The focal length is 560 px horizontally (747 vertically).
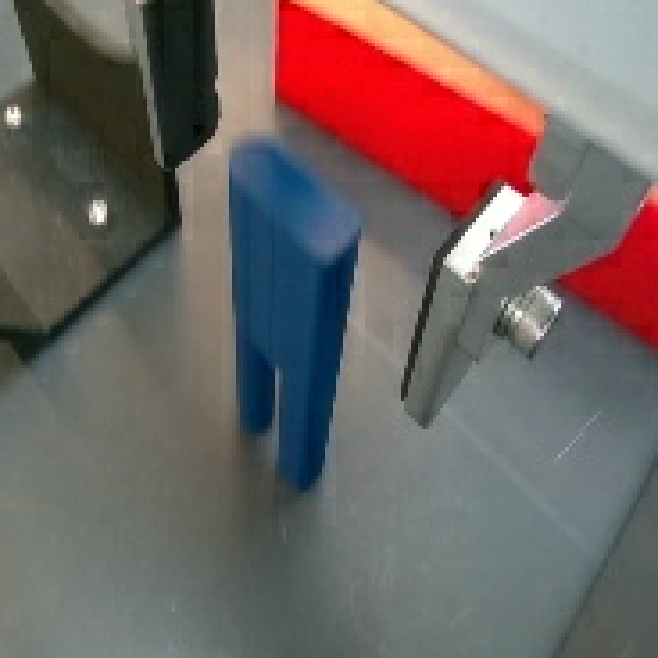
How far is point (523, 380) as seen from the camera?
24.7cm

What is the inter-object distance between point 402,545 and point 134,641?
99 mm

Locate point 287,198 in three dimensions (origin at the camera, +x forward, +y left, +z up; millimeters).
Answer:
(142, 11, 25)

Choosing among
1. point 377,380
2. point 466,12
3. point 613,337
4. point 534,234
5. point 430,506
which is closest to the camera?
point 466,12

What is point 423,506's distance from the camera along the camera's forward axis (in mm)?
217

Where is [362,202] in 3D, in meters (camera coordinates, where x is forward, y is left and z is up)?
(0.287, -0.016, 0.048)

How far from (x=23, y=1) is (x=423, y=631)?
283 mm

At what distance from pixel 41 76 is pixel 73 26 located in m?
0.07

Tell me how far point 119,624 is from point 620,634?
165mm

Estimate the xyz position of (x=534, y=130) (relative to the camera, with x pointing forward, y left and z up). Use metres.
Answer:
(0.243, -0.084, 0.062)

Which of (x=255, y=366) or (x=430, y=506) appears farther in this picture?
(x=430, y=506)

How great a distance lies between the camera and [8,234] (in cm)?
24.8

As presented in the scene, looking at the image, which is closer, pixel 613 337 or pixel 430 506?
pixel 430 506

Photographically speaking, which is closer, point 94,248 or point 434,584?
point 434,584

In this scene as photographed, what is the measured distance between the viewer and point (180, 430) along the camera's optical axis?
0.722ft

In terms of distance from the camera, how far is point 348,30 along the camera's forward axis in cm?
26.8

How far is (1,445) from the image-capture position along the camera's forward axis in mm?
209

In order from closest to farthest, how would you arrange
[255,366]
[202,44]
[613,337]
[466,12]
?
[466,12] → [202,44] → [255,366] → [613,337]

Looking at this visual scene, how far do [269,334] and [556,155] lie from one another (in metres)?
0.10

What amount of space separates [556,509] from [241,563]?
0.12 metres

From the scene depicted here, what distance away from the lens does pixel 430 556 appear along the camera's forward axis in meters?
0.21

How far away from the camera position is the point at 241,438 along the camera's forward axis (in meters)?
0.22

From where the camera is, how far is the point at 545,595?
8.11 inches
